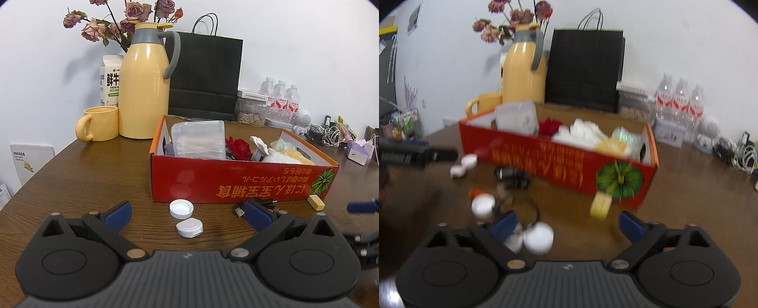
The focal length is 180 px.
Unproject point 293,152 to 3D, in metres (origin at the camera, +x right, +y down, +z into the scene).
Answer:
(0.213, -0.013, 0.315)

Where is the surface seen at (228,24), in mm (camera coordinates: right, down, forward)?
(160, -531, 538)

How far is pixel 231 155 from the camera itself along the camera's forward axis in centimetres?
31.1

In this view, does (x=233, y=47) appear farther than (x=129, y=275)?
Yes

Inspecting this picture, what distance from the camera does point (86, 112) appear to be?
0.413 meters

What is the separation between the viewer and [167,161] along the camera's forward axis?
0.206m

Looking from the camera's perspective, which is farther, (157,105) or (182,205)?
(157,105)

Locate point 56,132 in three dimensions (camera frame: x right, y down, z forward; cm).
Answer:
(-64.3, -12.8, 68.1)

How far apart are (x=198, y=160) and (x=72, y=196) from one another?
195 millimetres

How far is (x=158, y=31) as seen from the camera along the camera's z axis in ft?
1.192

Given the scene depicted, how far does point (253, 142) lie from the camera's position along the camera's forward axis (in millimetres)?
338

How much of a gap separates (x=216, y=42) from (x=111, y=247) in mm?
605

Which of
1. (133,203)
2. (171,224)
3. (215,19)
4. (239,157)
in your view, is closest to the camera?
(171,224)

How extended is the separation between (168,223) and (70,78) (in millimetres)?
754

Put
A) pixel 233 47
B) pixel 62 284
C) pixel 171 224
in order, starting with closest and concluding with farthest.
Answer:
pixel 62 284 → pixel 171 224 → pixel 233 47

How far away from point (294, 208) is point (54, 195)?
381 millimetres

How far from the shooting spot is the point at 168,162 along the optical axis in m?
0.206

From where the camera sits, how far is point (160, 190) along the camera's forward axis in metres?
0.225

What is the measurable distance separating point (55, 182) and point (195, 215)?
0.242 meters

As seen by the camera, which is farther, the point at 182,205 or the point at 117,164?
the point at 117,164

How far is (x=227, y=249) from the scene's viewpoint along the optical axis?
0.172m

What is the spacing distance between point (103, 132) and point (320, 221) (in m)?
0.457

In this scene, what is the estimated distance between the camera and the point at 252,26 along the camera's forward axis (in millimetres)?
540
